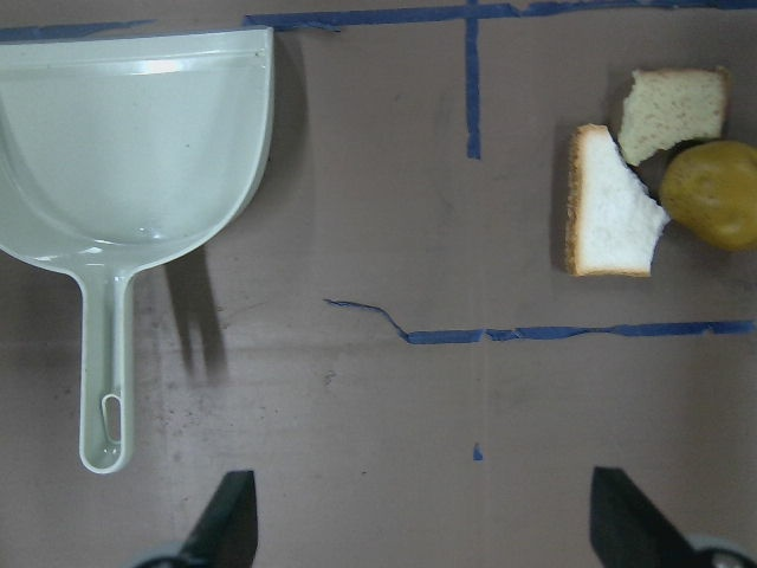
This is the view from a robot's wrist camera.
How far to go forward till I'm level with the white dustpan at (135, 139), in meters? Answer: 0.269 m
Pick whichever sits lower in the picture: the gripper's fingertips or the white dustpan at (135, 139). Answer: The gripper's fingertips
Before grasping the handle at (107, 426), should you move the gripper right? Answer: No
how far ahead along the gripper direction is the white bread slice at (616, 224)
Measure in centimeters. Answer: 25.1 cm
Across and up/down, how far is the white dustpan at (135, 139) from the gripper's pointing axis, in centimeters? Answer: Left 19.7 cm, up 13.8 cm
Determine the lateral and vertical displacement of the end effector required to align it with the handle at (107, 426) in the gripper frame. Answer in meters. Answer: Left 0.191 m, down 0.057 m
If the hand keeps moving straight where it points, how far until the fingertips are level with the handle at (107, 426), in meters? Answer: 0.193 m
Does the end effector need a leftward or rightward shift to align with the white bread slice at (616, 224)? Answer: Right
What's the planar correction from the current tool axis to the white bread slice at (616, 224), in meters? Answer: Right 0.159 m, up 0.074 m
